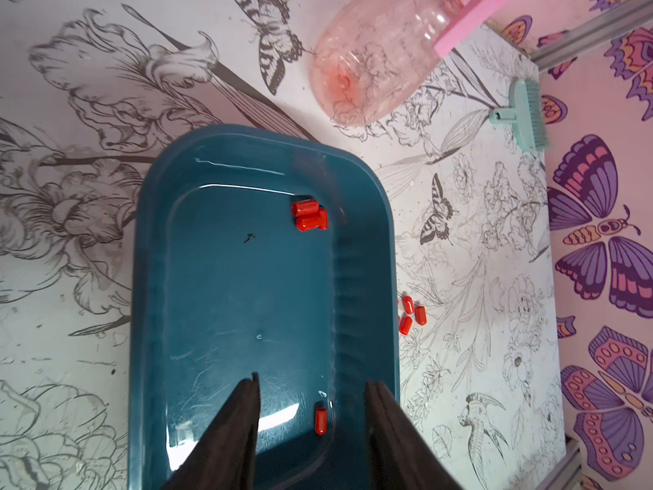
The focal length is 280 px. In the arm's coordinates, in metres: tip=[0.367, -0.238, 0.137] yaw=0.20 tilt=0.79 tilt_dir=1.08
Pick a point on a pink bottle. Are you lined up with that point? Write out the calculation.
Pink bottle: pixel (355, 58)
Spot straight below the gripper: (221, 334)
Offset right in the image ≈ 0.088 m
Offset up in the image ≈ 0.205 m
Image right, in the arm's axes = (cos(yaw), sin(yaw)) = (cos(0.20), sin(0.20)) = (0.980, 0.199)
Image up, in the arm's axes = (-sin(yaw), cos(yaw)) = (-0.199, 0.980)
Move = offset right × image right + offset up × image up = 0.088 × (0.980, 0.199) + 0.205 × (-0.199, 0.980) = (0.045, 0.218) m
Target = tip + move = (0.367, -0.238) + (0.045, 0.218) = (0.412, -0.020) m
Length of the move = √(0.045² + 0.218²) = 0.223 m
Lined up (within 0.02 m)? 0.223 ≥ 0.02, so no
